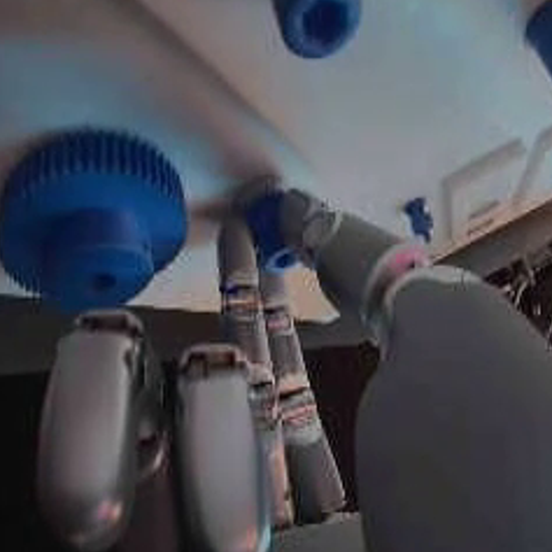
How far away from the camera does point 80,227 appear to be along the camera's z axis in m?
0.081

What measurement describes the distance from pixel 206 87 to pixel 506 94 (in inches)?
4.32

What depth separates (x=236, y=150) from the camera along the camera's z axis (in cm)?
10.4

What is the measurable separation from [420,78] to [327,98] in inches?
1.18

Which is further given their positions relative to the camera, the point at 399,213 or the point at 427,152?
the point at 399,213

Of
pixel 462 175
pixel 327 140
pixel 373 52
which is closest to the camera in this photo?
pixel 373 52

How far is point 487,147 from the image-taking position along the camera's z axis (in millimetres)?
138

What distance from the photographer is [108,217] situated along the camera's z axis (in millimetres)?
85

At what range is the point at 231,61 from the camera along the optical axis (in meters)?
0.069

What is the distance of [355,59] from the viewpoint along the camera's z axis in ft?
0.248

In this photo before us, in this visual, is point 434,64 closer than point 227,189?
Yes

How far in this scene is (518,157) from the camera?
141 mm

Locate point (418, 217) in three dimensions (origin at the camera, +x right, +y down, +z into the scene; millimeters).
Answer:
(83, -30, 174)

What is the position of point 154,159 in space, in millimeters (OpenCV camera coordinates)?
(-36, -27, 90)

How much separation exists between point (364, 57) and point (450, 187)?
4.55 inches

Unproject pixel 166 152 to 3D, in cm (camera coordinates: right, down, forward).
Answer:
(-3.4, -3.1, 9.5)

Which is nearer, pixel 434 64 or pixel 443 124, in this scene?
pixel 434 64

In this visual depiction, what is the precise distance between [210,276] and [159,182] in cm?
8.7

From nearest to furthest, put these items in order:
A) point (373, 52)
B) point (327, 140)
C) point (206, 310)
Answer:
point (373, 52) < point (327, 140) < point (206, 310)

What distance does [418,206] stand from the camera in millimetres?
173

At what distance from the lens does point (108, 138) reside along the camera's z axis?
8.0 centimetres

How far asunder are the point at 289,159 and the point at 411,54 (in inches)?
2.02
